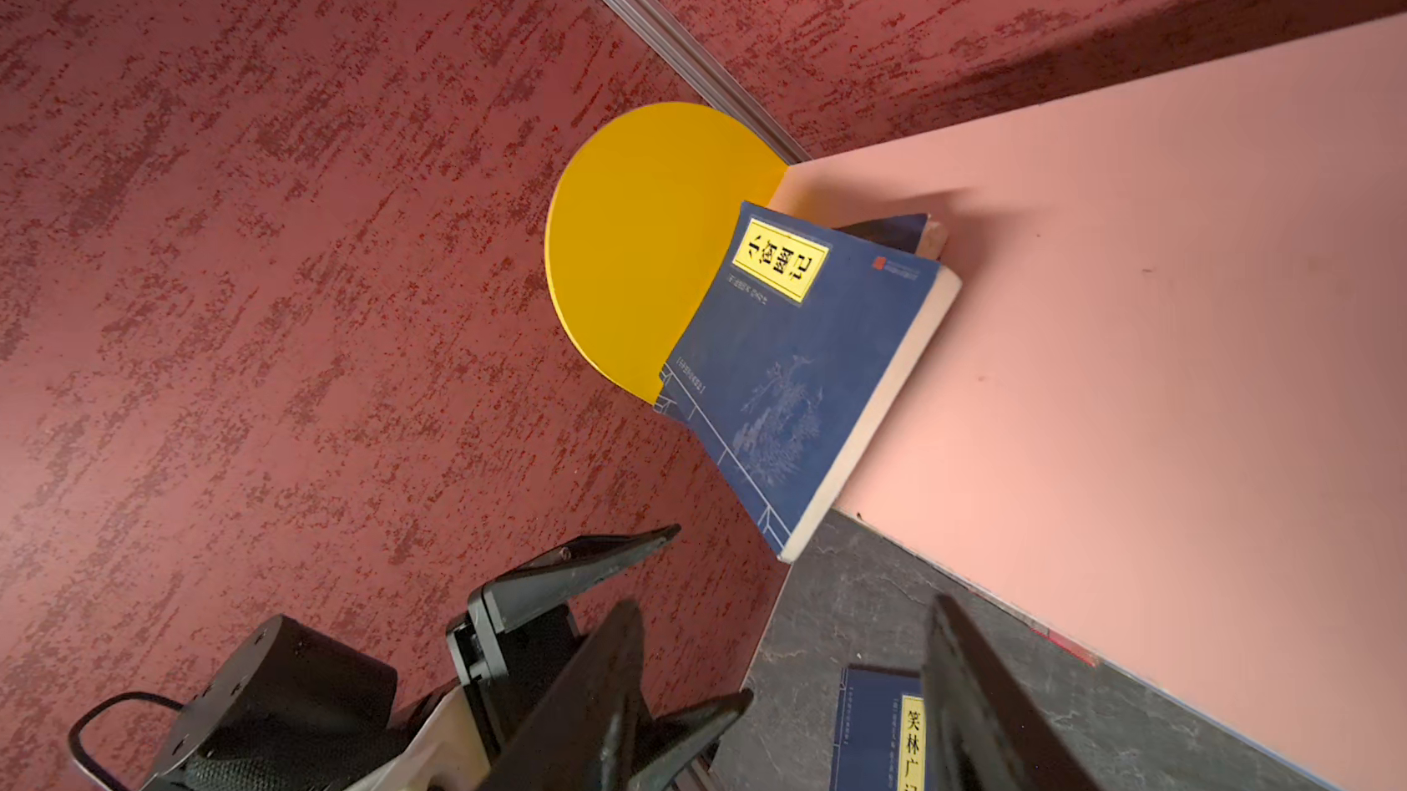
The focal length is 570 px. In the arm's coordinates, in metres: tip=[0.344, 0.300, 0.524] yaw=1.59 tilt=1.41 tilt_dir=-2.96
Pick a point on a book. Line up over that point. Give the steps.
Book: at (820, 313)
Going straight down, the gripper lands at: (1060, 765)
Offset right in the picture ≈ -0.037 m
Offset up in the picture ≈ 0.171 m
Picture right, in the arm's axes = (cos(yaw), sin(yaw)) = (cos(1.59), sin(1.59)) = (-0.019, 1.000)
Picture up, in the arm's axes = (-sin(yaw), cos(yaw)) = (-1.000, -0.019)
Move = offset right × picture right + offset up × picture up = -0.037 × (-0.019, 1.000) + 0.171 × (-1.000, -0.019) = (-0.170, -0.040) m
New position = tip + move = (0.344, 0.300) + (-0.170, -0.040) = (0.174, 0.260) m
Length of the move = √((-0.170)² + (-0.040)²) = 0.175 m
Lined up before the move (within 0.02 m)? 0.175 ≥ 0.02, so no
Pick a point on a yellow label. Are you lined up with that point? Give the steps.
Yellow label: at (781, 257)
Going straight down, the gripper lands at: (1060, 765)
Offset right in the picture ≈ -0.056 m
Offset up in the picture ≈ 0.227 m
Picture right, in the arm's axes = (cos(yaw), sin(yaw)) = (cos(1.59), sin(1.59)) = (-0.019, 1.000)
Picture up, in the arm's axes = (-sin(yaw), cos(yaw)) = (-1.000, -0.019)
Move = offset right × picture right + offset up × picture up = -0.056 × (-0.019, 1.000) + 0.227 × (-1.000, -0.019) = (-0.226, -0.060) m
New position = tip + move = (0.344, 0.300) + (-0.226, -0.060) = (0.118, 0.240) m
Length of the move = √((-0.226)² + (-0.060)²) = 0.234 m
Lined up (within 0.02 m)? 0.234 ≥ 0.02, so no
